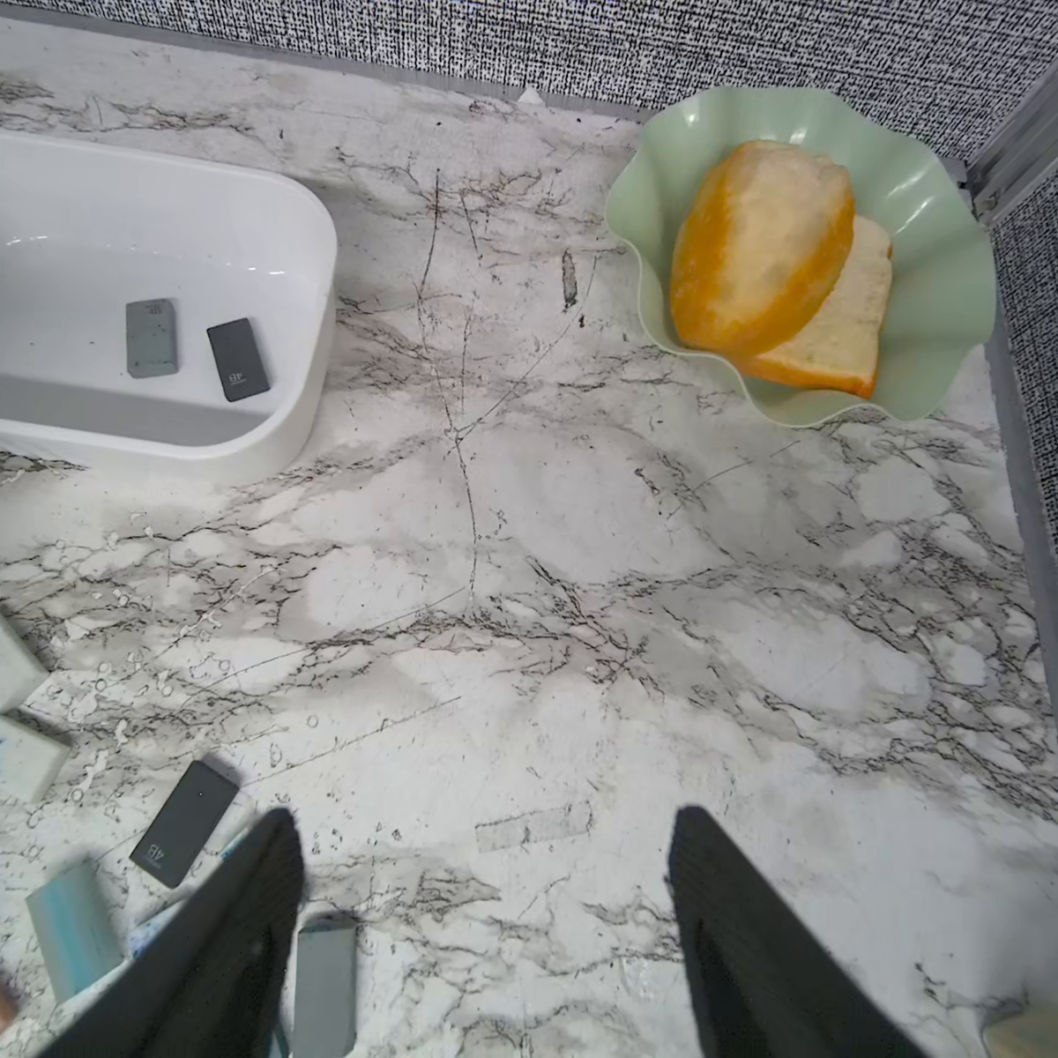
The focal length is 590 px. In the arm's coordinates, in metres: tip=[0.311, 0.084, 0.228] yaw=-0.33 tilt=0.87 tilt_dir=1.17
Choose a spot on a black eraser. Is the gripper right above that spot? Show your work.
Black eraser: at (192, 809)
Going straight down, the gripper lands at: (459, 804)
Error right in the image ≈ -0.125 m
Error up in the image ≈ -0.003 m
Image right, in the arm's axes = (cos(yaw), sin(yaw)) = (cos(-0.33), sin(-0.33)) = (0.946, -0.324)
Image up, in the arm's axes = (-sin(yaw), cos(yaw)) = (0.324, 0.946)
Move = error right × image right + error up × image up = -0.125 × (0.946, -0.324) + (-0.003) × (0.324, 0.946) = (-0.119, 0.038) m
Goal = tip + move = (0.311, 0.084) + (-0.119, 0.038) = (0.192, 0.122) m
Distance to move = √((-0.119)² + 0.038²) = 0.125 m
Lined up (within 0.02 m)? 0.125 ≥ 0.02, so no
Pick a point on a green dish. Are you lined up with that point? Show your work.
Green dish: at (939, 321)
Going straight down, the gripper lands at: (459, 804)
Error right in the image ≈ 0.273 m
Error up in the image ≈ 0.243 m
Image right, in the arm's axes = (cos(yaw), sin(yaw)) = (cos(-0.33), sin(-0.33)) = (0.946, -0.324)
Image up, in the arm's axes = (-sin(yaw), cos(yaw)) = (0.324, 0.946)
Move = error right × image right + error up × image up = 0.273 × (0.946, -0.324) + 0.243 × (0.324, 0.946) = (0.337, 0.141) m
Goal = tip + move = (0.311, 0.084) + (0.337, 0.141) = (0.648, 0.225) m
Distance to move = √(0.337² + 0.141²) = 0.365 m
Lined up (within 0.02 m)? 0.365 ≥ 0.02, so no
